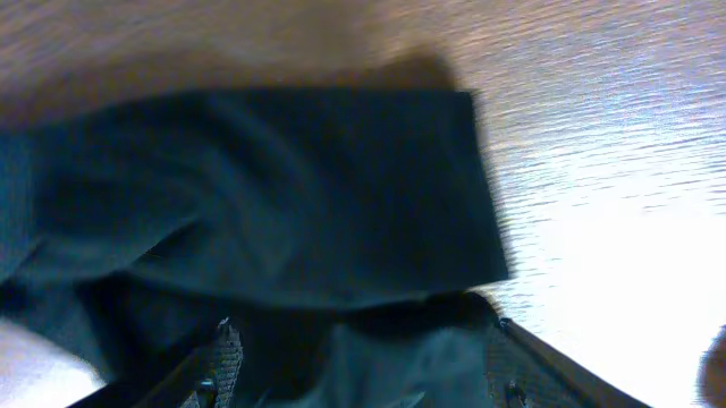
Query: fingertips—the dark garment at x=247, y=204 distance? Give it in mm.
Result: 66
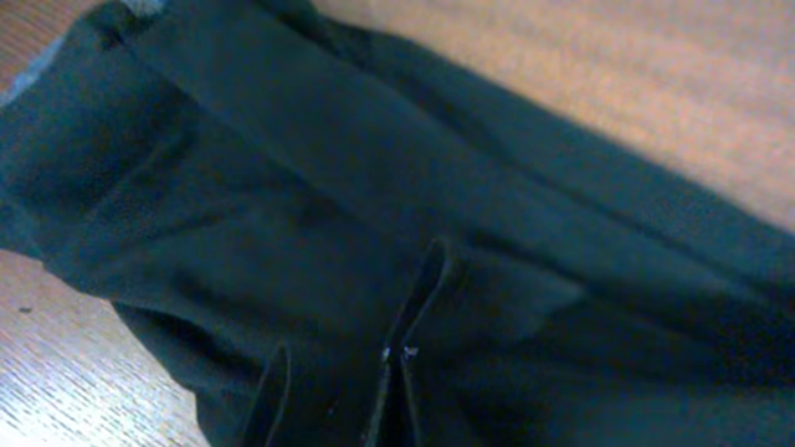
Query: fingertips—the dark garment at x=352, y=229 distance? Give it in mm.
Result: 77
